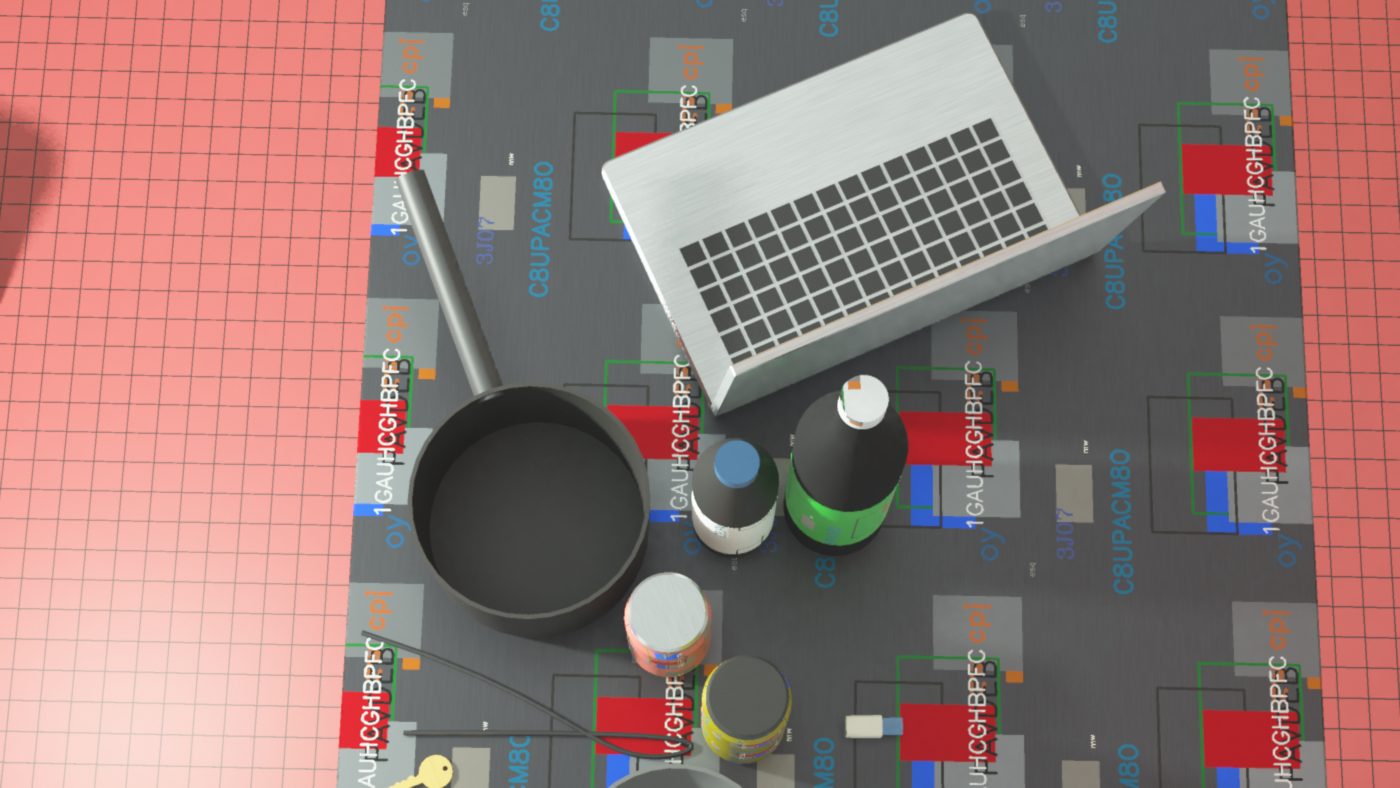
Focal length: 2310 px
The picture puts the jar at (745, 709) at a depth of 1.53 meters.
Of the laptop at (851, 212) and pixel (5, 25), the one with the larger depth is pixel (5, 25).
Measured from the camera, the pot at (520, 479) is 1.71 meters away.
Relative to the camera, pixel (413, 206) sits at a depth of 1.65 meters.
